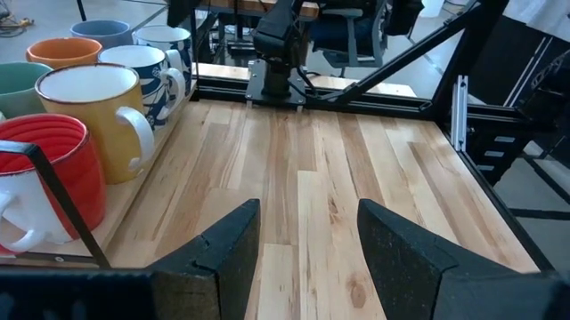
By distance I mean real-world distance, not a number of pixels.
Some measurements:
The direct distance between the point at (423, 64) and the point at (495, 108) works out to 293.4 cm.
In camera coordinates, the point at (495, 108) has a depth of 68.2 cm.
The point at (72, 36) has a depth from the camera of 47.7 cm.
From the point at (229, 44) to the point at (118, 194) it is 257.5 cm.
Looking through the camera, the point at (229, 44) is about 263.5 cm away.
